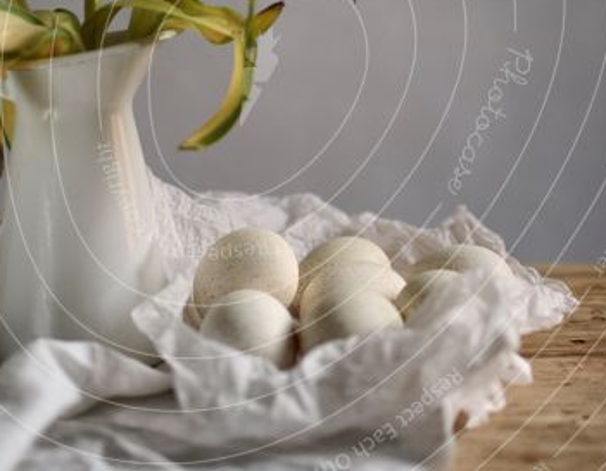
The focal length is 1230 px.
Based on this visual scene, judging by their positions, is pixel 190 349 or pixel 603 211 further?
pixel 603 211

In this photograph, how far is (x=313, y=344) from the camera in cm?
60

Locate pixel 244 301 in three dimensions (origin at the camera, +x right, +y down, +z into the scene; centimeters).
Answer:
(-3, 3, 59)

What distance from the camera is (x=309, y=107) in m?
1.27

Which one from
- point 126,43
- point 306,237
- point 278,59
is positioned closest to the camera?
point 126,43

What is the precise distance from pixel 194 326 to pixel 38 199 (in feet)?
0.33

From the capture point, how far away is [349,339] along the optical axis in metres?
0.58

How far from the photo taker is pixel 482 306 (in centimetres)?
58

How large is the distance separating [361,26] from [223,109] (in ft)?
2.21

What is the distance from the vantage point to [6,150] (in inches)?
24.9

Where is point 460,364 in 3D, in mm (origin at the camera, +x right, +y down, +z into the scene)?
(72, 59, 572)

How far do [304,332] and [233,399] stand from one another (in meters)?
0.06

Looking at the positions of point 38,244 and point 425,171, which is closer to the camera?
point 38,244

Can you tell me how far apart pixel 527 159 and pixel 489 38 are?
0.14 m

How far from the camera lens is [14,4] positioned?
0.58 meters

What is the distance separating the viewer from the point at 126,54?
583 mm

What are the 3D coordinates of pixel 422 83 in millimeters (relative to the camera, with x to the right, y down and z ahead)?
(124, -158, 1274)

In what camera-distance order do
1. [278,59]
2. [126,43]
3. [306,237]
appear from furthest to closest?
[278,59] → [306,237] → [126,43]

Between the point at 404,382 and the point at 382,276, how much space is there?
9 centimetres

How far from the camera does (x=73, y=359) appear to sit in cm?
58

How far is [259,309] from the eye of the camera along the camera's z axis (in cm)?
59

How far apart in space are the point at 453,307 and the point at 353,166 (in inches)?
28.3

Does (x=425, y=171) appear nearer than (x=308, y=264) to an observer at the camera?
No
